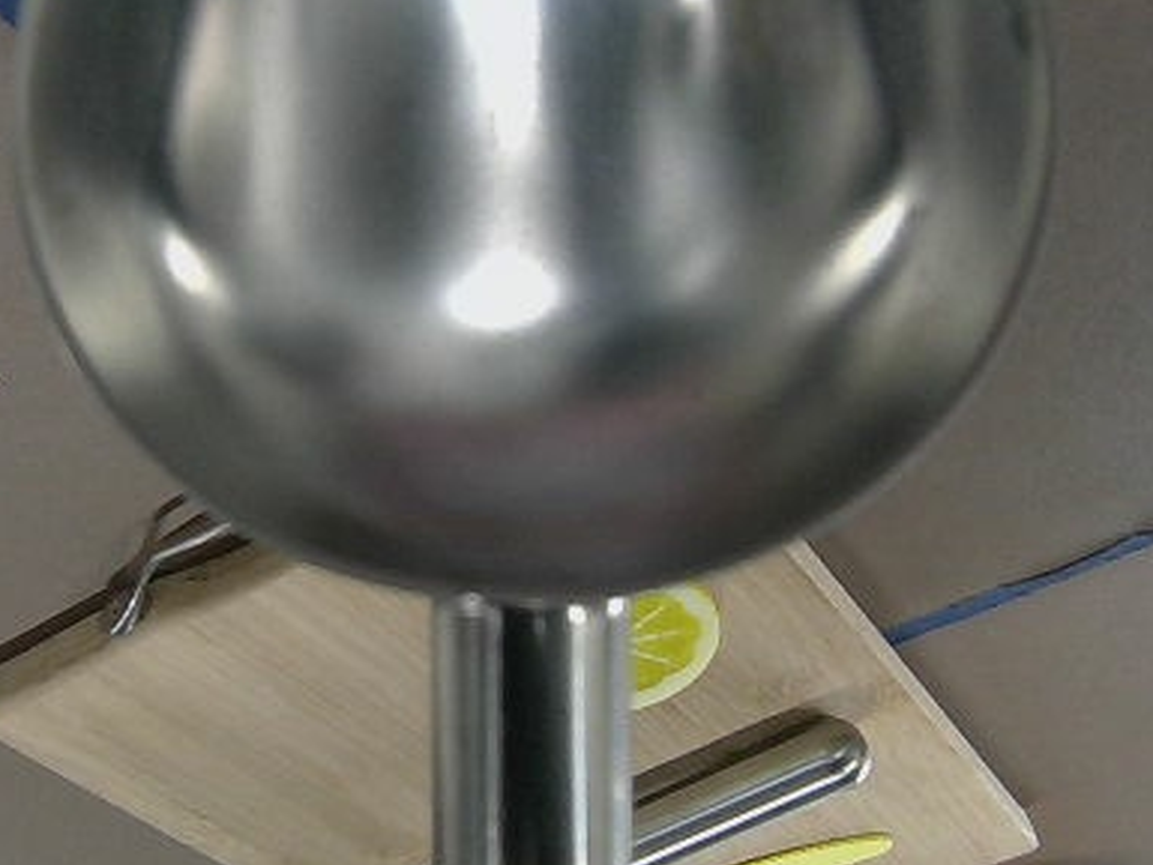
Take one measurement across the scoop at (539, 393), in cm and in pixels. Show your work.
Real span ≈ 6.3 cm
Edges: (106, 393), (956, 393)
Apparent span = 956 - 106 = 850 px
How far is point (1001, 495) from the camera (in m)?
0.412
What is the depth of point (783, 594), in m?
0.413
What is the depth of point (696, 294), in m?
0.088
